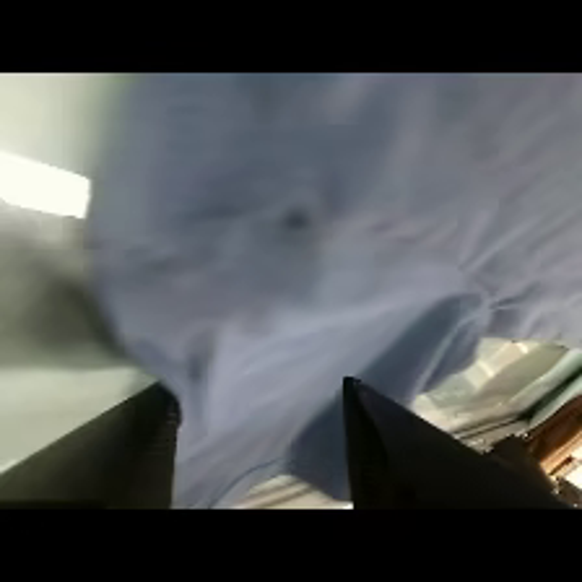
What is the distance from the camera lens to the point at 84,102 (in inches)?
4.00

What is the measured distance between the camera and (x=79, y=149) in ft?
0.354

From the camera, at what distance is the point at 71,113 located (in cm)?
10.2

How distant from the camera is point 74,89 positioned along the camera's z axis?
99 mm

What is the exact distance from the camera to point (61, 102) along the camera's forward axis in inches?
3.92

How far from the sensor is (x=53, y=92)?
0.320ft
